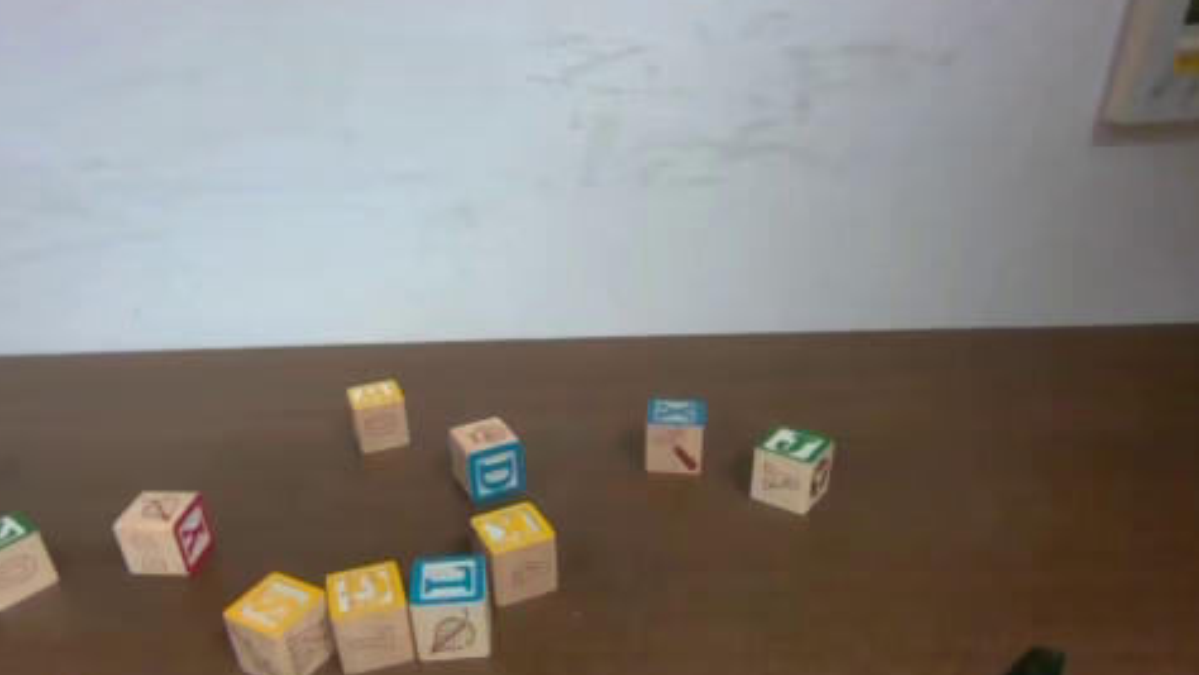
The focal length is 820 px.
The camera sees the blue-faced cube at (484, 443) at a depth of 43.8 centimeters.
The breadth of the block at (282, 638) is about 4.6 centimeters.
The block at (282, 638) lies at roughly 32.1 centimeters from the camera.
